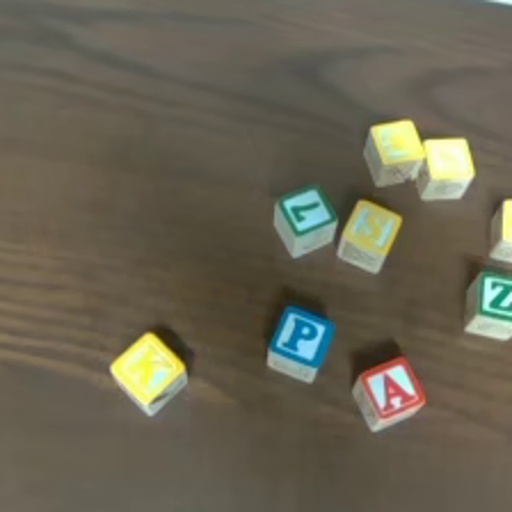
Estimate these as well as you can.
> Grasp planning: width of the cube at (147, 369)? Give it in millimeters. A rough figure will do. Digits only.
32
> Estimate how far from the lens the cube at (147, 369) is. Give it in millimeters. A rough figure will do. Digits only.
407
